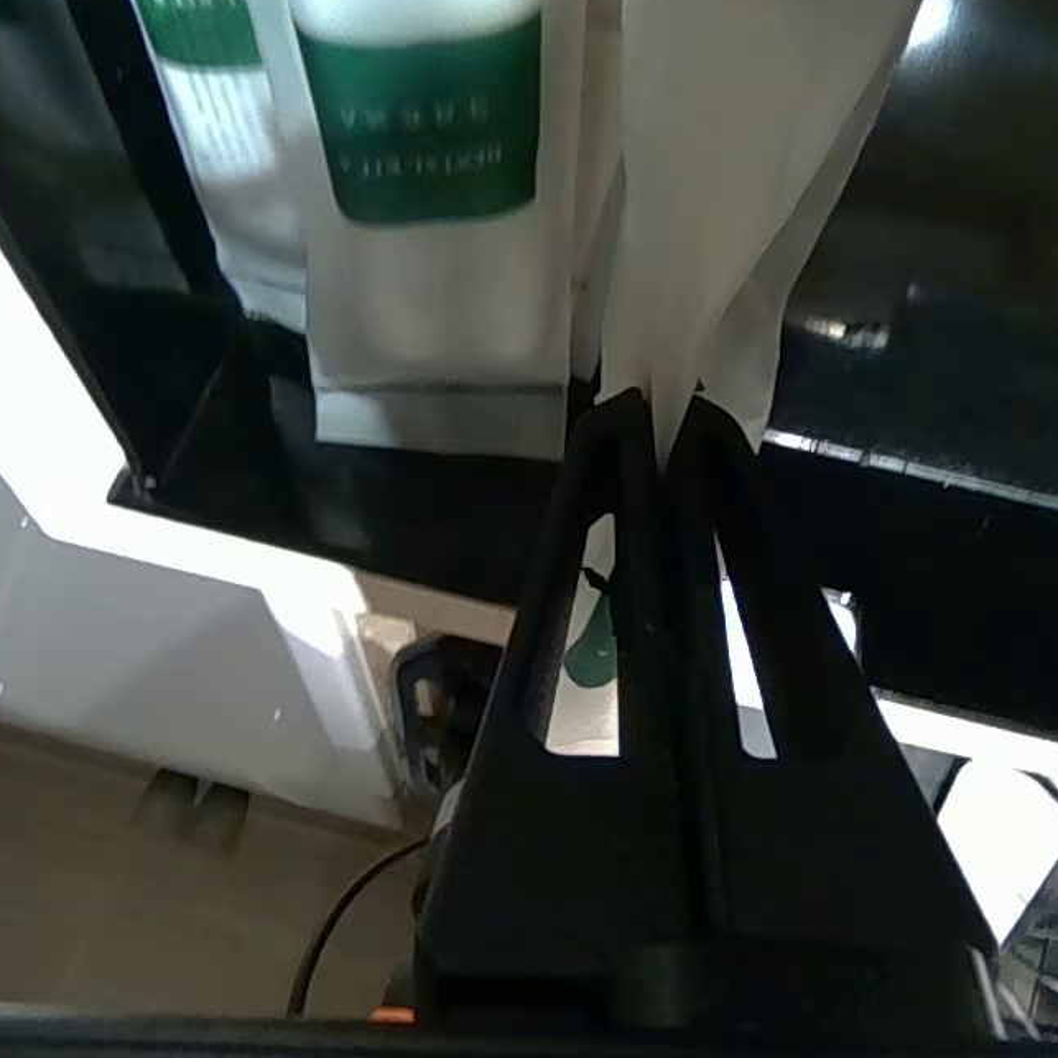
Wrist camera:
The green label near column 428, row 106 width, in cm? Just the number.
2.5
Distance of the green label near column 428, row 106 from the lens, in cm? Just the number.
11.7
